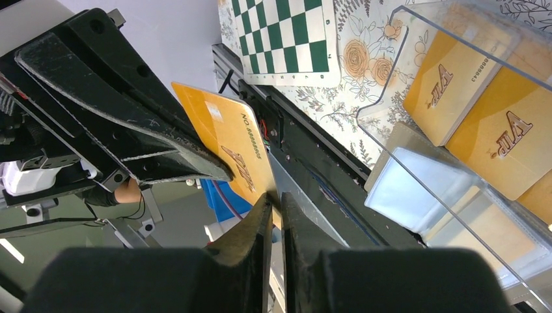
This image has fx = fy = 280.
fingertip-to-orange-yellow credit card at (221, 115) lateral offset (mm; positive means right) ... -24
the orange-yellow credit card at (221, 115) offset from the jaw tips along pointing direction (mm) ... 11
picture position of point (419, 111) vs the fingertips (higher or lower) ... higher
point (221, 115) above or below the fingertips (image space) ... above
